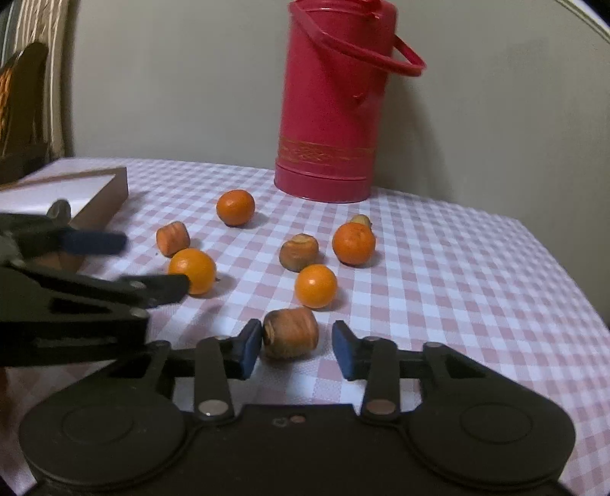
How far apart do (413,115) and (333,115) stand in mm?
196

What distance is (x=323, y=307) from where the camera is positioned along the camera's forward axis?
0.196 metres

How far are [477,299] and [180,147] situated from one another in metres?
0.597

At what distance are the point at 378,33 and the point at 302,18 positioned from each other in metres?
0.092

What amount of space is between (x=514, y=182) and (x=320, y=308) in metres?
0.495

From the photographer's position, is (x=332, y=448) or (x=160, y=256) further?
(x=160, y=256)

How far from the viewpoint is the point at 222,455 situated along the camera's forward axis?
0.042 metres

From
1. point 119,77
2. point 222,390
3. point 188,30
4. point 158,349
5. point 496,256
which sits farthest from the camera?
point 119,77

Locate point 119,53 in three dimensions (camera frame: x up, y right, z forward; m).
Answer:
(0.490, -0.430, 0.444)

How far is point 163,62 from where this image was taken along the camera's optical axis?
1.477 feet

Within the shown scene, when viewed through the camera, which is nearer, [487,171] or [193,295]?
[193,295]

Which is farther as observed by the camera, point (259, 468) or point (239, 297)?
point (239, 297)

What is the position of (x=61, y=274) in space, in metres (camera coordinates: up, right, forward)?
(-0.007, -0.100, 0.089)

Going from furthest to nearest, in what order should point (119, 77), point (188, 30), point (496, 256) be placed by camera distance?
point (119, 77), point (188, 30), point (496, 256)

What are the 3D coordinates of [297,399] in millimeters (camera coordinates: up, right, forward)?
(-75, -1, 139)

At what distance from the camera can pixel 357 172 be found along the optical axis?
37.1 cm

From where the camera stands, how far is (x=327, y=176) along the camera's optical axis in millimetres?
363

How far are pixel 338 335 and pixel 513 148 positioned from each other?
20.87 inches

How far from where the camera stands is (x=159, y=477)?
1.32 inches

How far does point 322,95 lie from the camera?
31.1 centimetres

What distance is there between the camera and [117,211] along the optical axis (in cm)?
30.8

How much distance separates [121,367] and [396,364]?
0.088 metres

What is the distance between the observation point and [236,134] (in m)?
0.511
